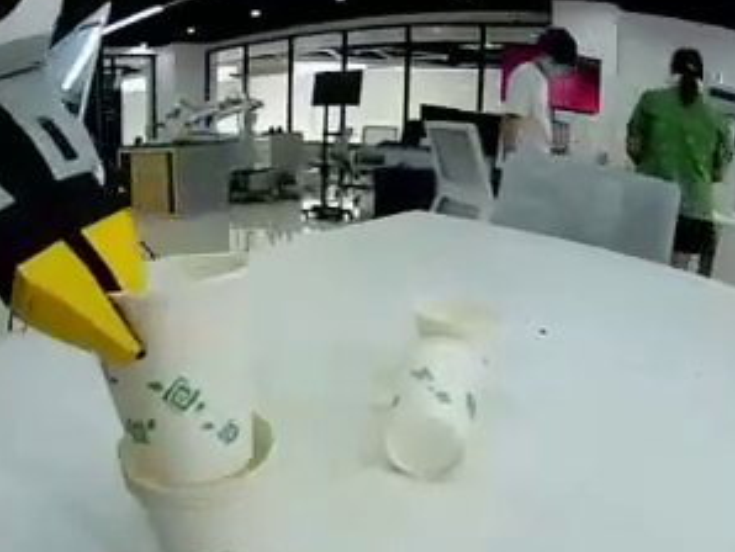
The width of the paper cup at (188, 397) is 55 millimetres.
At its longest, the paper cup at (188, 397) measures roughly 93 millimetres.
